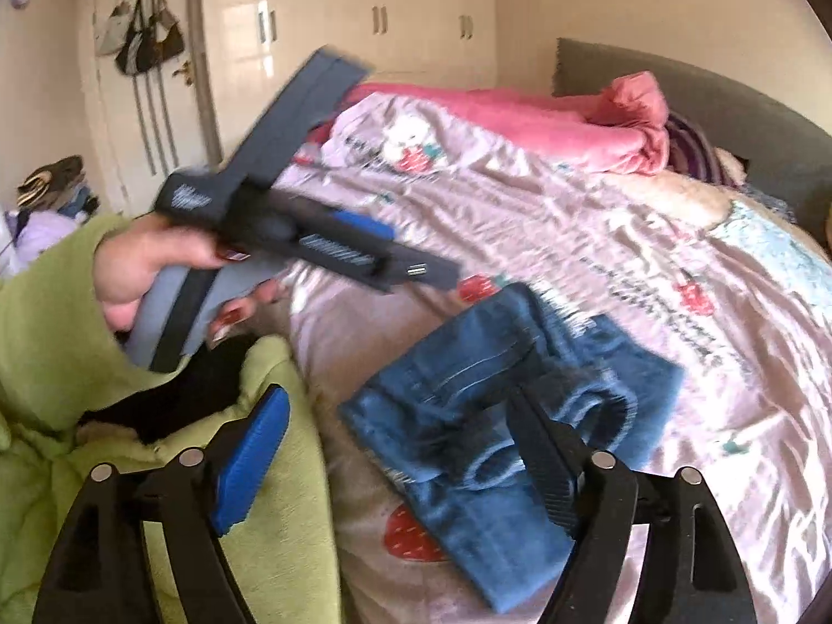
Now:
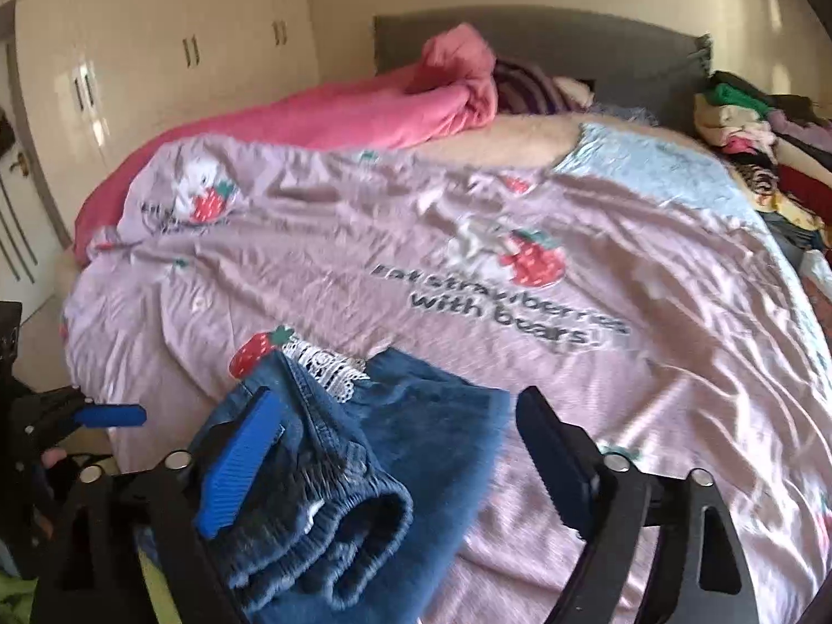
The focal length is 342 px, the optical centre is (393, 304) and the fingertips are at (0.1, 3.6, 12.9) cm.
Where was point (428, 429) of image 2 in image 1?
[632, 375]
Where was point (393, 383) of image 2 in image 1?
[610, 337]
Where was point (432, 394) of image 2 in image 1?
[637, 352]
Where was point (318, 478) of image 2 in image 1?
[582, 373]
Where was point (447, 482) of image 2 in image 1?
[642, 416]
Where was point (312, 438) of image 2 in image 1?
[555, 350]
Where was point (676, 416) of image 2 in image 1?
[770, 439]
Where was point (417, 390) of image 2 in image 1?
[628, 345]
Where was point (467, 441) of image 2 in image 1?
[657, 391]
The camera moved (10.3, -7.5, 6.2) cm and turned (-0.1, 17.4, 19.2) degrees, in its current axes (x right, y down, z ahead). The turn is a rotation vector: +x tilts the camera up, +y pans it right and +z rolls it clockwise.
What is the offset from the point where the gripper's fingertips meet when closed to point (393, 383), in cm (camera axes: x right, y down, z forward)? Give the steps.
In image 1: (610, 337)
Lens distortion: too large to triangulate
Depth ≈ 22.7 cm
Right of the camera ≈ 0.0 cm
Down from the camera ≈ 5.4 cm
Offset = (right, down, depth) - fingertips = (0.0, 5.4, 22.7) - (0.1, 3.6, 12.9) = (-0.1, 1.8, 9.8) cm
Between the fingers? no
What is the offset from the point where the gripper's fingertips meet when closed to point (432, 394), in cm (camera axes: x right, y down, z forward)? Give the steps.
In image 1: (637, 352)
Lens distortion: too large to triangulate
Depth ≈ 21.7 cm
Right of the camera ≈ 2.5 cm
Down from the camera ≈ 5.9 cm
Offset = (right, down, depth) - fingertips = (2.5, 5.9, 21.7) - (0.1, 3.6, 12.9) = (2.4, 2.3, 8.8) cm
Between the fingers? no
